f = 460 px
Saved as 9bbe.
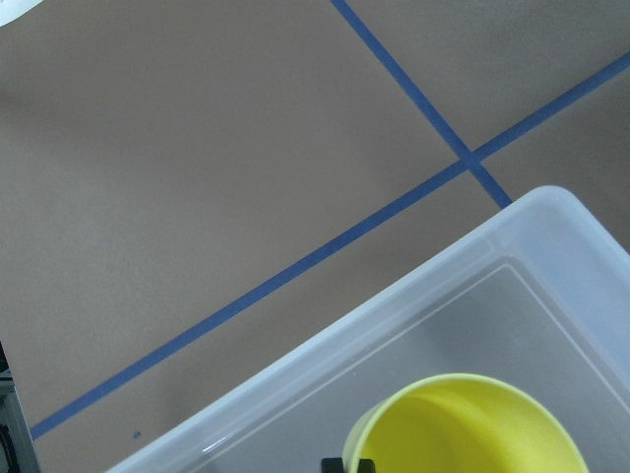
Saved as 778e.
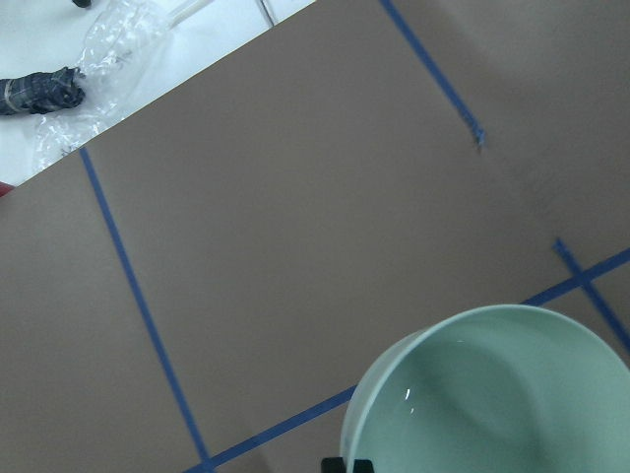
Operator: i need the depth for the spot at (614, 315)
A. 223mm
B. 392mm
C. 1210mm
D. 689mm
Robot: B
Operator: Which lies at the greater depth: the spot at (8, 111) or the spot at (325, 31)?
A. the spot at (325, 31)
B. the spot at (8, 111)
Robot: B
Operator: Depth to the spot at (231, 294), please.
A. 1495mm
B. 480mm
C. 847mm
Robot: B
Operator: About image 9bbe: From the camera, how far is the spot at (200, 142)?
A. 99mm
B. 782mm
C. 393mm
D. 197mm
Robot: C
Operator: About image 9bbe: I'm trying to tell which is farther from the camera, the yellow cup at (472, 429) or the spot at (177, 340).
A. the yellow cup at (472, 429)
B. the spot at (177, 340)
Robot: B
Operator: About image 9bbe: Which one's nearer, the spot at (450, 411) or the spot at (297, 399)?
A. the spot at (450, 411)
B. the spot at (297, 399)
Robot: A
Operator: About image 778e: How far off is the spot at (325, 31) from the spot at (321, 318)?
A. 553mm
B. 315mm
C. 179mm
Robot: B
